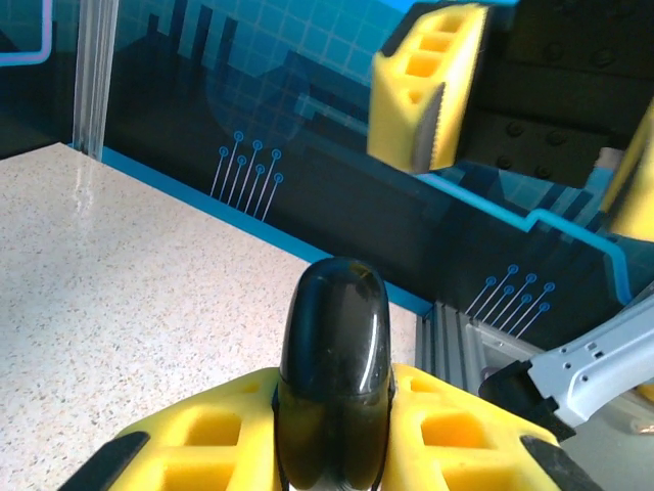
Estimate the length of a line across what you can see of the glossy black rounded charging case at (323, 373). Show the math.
Physical size ≈ 2.0 cm
Opposite edges: (279, 373), (391, 373)
Size in the image = 391 − 279 = 112 px
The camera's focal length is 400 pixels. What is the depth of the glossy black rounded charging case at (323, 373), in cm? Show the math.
Distance from the camera = focal length × physical size ÷ size in the image = 400 × 2.0 ÷ 112 = 7.1 cm
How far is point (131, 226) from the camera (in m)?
0.598
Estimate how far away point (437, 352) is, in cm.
64.5
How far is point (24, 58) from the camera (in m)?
0.572
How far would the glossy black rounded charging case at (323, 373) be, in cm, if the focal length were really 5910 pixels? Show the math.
Distance from the camera = focal length × physical size ÷ size in the image = 5910 × 2.0 ÷ 112 = 105.5 cm
